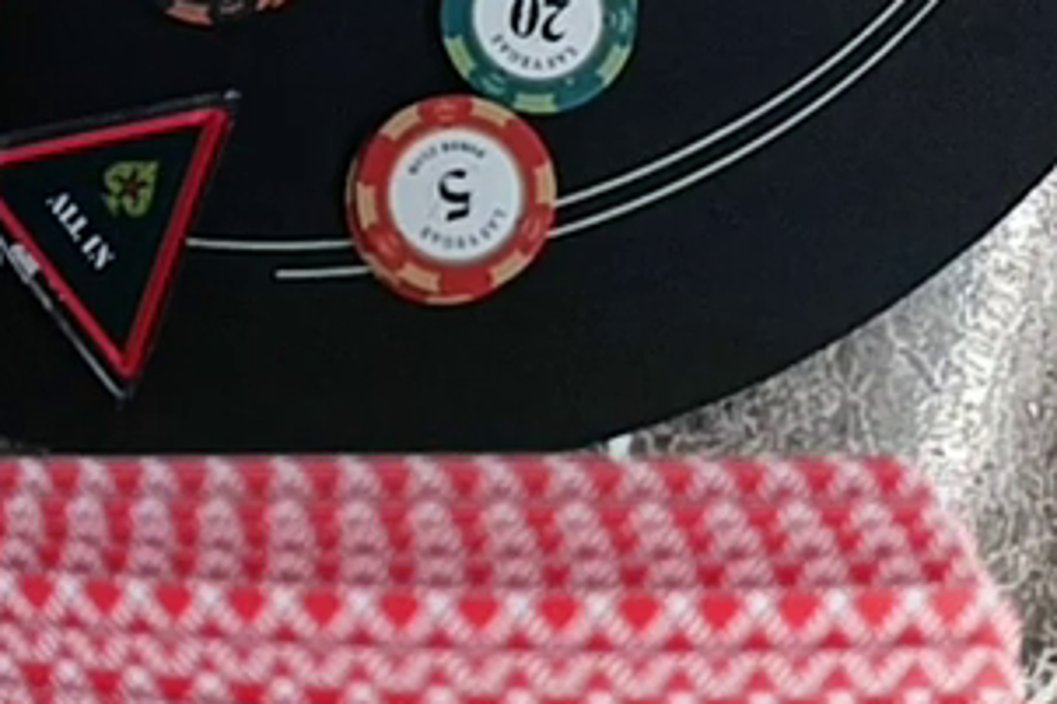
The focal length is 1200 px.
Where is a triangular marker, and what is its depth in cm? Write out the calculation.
Pixel: (110, 215)
Endpoints: (30, 284), (218, 150)
Size in pixels = sqrt((218 - 30)**2 + (284 - 150)**2) = 231 px
Physical size ~ 5.1 cm
Distance from the camera = focal length * physical size / size in pixels = 1200 * 5.1 / 231 = 26.5 cm
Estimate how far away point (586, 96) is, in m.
0.238
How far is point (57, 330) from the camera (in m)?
0.258
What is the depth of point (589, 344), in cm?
24.8
